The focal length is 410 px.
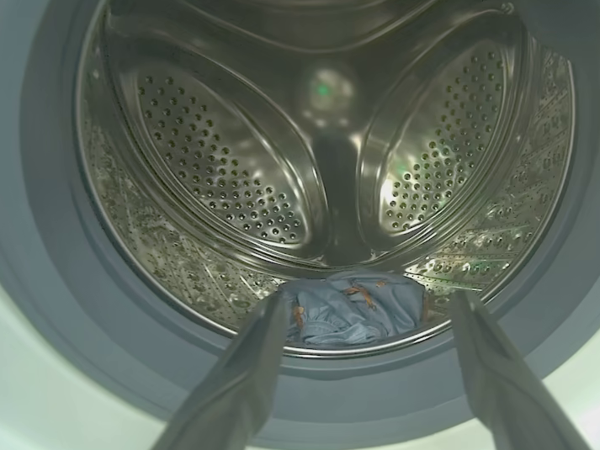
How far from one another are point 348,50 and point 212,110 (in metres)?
0.159

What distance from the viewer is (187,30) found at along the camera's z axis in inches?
16.53

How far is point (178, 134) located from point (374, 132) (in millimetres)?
215

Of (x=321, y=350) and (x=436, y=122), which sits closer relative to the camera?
(x=321, y=350)

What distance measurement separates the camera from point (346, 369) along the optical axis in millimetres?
309

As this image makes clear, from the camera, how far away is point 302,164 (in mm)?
494

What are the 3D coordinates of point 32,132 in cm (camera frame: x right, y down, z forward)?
(-10.3, -3.6, 17.8)

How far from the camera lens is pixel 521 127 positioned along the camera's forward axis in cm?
45.2

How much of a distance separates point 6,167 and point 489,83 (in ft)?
1.439

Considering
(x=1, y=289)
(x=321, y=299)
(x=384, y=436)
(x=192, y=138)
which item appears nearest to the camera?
(x=1, y=289)

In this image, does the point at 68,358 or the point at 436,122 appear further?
the point at 436,122

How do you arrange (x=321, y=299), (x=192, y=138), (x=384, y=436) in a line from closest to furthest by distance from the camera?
(x=384, y=436), (x=321, y=299), (x=192, y=138)

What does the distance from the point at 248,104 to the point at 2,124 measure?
313 millimetres

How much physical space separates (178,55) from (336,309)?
297mm

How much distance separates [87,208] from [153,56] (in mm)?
252

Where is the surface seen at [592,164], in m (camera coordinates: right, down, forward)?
(0.156, -0.033, 0.192)

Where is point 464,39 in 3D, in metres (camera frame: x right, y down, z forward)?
(0.173, -0.197, 0.407)

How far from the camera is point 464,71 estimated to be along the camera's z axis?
42.7 centimetres

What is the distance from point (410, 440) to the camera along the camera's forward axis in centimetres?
26.7

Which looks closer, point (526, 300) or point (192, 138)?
point (526, 300)

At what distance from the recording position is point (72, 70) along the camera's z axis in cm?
18.9

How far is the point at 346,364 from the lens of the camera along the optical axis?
1.033 feet

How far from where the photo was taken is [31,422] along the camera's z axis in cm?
24.8
